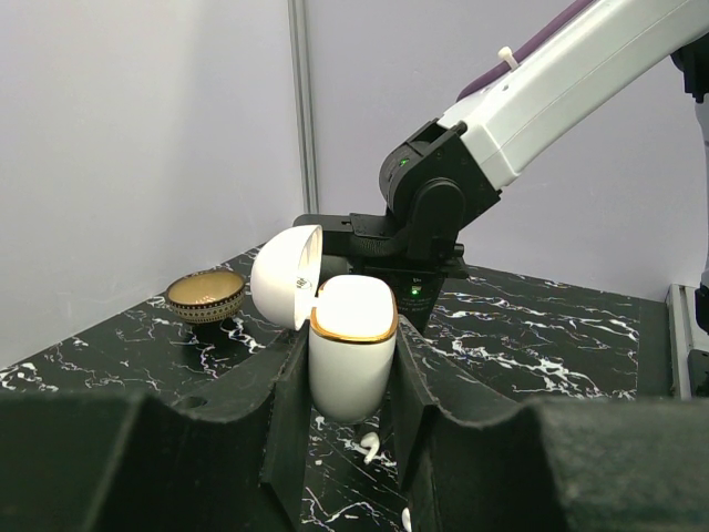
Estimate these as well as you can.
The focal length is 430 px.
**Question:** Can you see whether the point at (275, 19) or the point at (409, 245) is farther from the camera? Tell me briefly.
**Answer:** The point at (275, 19) sits farther back.

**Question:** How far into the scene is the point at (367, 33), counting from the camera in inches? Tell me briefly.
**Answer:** Depth: 32.2 inches.

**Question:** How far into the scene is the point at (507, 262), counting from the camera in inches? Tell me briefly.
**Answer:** Looks like 32.9 inches.

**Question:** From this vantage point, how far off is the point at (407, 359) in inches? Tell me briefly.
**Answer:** About 4.1 inches from the camera.

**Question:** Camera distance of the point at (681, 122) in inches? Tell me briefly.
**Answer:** Maybe 24.8 inches.

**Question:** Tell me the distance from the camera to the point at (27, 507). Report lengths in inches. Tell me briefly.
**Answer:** Around 1.1 inches.

